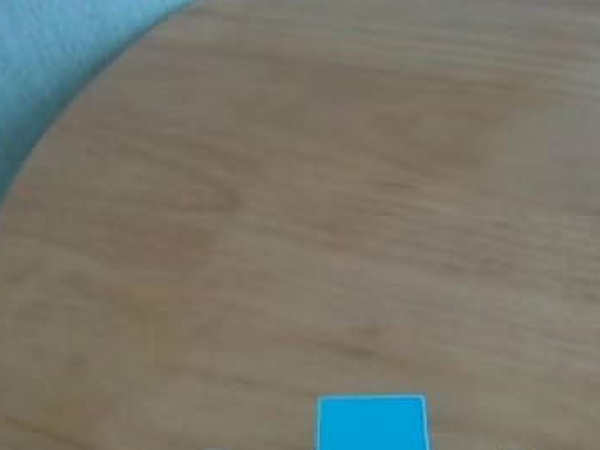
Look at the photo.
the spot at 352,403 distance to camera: 18 cm.
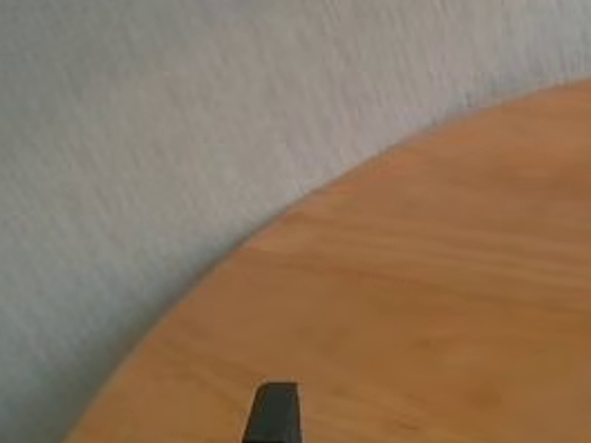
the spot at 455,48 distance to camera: 54 cm.
